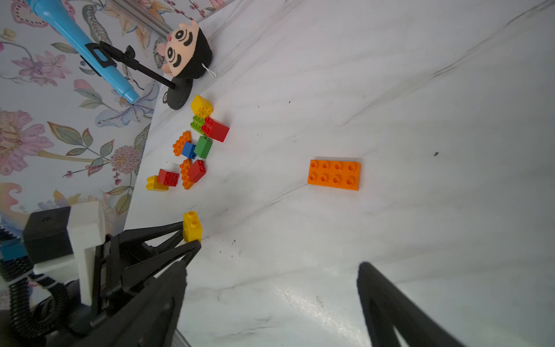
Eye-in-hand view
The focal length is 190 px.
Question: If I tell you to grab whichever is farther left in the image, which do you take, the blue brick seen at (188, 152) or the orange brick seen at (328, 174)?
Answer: the blue brick

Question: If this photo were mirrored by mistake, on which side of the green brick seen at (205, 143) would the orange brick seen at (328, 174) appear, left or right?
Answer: left

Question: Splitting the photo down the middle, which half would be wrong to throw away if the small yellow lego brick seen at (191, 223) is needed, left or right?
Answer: left

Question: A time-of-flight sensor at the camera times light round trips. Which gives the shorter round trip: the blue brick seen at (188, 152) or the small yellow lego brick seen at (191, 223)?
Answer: the small yellow lego brick

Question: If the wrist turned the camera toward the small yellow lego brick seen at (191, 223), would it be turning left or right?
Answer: left

